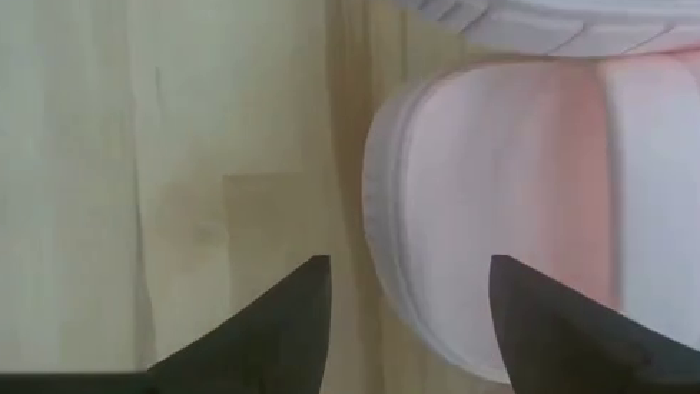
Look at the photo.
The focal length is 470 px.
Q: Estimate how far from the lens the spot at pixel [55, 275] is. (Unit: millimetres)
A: 257 millimetres.
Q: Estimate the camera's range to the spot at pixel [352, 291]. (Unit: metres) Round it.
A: 0.30 metres.
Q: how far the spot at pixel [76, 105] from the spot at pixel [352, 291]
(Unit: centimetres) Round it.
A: 19 centimetres.
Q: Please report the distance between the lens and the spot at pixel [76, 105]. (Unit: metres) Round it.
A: 0.25 metres.
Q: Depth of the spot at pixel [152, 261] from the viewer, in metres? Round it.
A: 0.27 metres.
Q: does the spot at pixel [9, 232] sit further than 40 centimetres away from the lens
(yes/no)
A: No.
